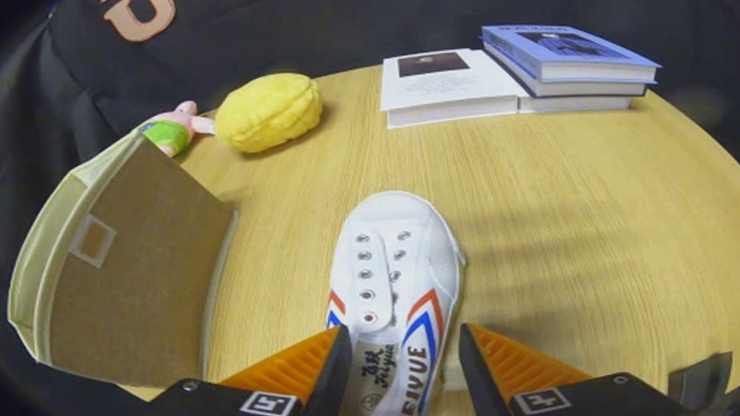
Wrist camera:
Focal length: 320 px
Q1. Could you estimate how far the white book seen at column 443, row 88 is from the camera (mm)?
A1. 392 millimetres.

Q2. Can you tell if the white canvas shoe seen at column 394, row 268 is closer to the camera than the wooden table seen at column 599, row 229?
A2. Yes

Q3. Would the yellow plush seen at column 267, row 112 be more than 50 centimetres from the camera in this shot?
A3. No

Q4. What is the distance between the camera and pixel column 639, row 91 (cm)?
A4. Approximately 28.4 centimetres.

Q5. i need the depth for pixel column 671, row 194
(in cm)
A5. 21.1 centimetres, roughly.

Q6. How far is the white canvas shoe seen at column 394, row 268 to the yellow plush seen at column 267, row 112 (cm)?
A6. Around 28.7 centimetres, point to point.

